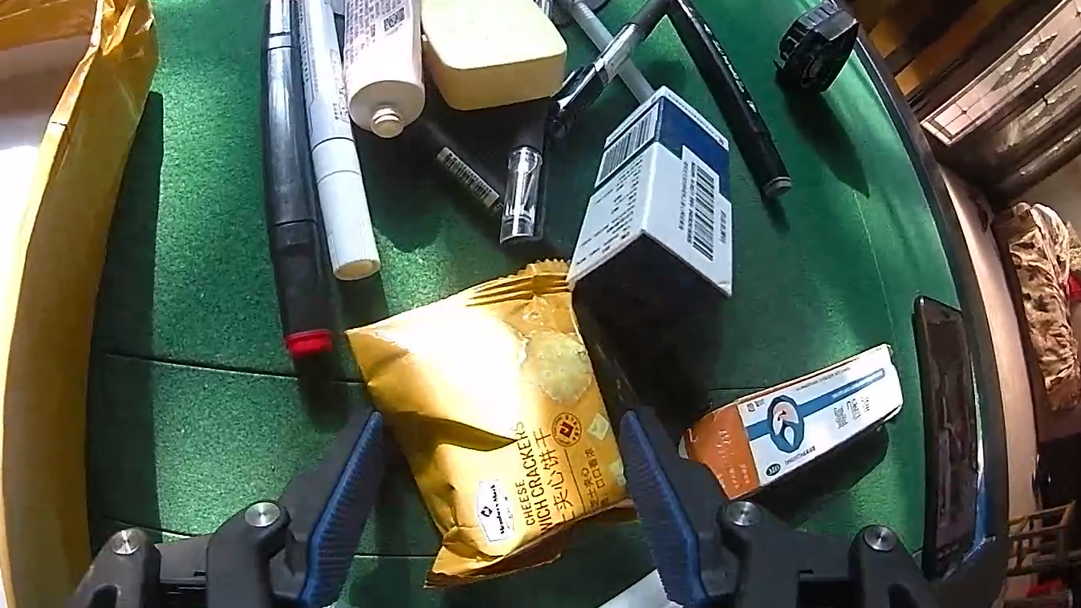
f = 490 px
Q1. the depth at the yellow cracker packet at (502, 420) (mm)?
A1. 118

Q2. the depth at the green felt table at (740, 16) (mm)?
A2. 282

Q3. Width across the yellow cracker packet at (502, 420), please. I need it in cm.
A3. 5.3

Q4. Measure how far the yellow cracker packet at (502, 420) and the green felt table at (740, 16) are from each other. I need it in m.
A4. 0.328

